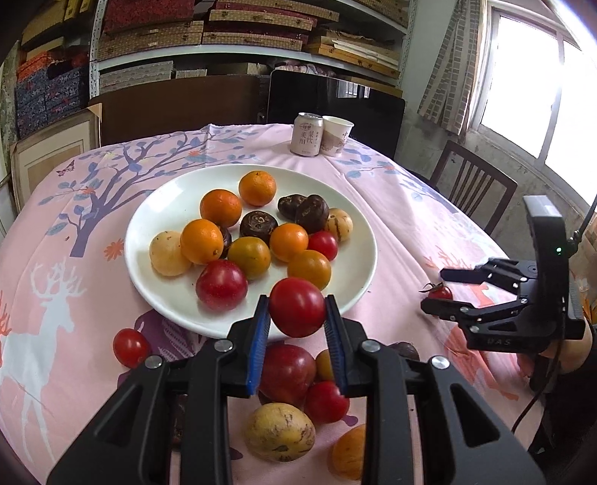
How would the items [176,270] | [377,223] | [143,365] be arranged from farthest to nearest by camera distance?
1. [377,223]
2. [176,270]
3. [143,365]

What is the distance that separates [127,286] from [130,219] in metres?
0.112

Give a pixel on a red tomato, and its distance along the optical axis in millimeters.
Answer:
[297, 306], 104 millimeters

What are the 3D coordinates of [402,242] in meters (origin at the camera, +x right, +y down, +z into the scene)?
(0.141, -0.001, 0.295)

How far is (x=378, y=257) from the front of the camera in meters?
0.267

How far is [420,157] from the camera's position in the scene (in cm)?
141.5

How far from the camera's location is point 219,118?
100.9 centimetres

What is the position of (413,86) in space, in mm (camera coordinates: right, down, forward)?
(831, -1134, 1248)

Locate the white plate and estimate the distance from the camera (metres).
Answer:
(348, 276), 0.216 metres

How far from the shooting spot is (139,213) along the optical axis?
20.2 cm

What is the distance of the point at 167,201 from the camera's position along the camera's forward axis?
9.49 inches

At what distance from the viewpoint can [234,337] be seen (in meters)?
0.087

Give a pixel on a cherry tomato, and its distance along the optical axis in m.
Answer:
(130, 347), 0.118 m

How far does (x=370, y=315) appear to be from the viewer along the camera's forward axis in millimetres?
204

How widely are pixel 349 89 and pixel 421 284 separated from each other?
50.53 inches

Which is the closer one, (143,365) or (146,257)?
(143,365)

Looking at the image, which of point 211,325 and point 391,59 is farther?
point 391,59

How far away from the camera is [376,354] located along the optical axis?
72 mm

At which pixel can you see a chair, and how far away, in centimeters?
[473, 187], 73.6 centimeters

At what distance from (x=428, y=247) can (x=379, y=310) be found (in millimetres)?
146

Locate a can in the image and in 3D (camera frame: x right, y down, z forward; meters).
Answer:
(307, 133), at (0.019, -0.228, 0.448)

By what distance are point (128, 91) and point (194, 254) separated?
1156mm
